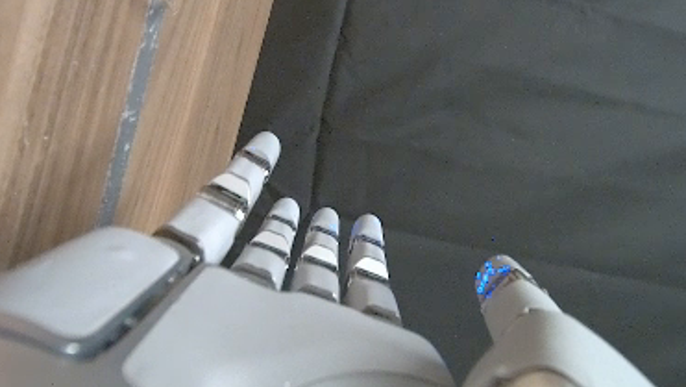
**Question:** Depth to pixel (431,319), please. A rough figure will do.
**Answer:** 52 cm

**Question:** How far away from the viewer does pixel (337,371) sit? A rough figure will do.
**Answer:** 6 cm

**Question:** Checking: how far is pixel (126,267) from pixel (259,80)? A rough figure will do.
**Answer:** 43 cm

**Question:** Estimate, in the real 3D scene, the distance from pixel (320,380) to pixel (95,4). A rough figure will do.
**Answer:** 18 cm

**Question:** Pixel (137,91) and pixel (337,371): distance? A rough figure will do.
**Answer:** 21 cm

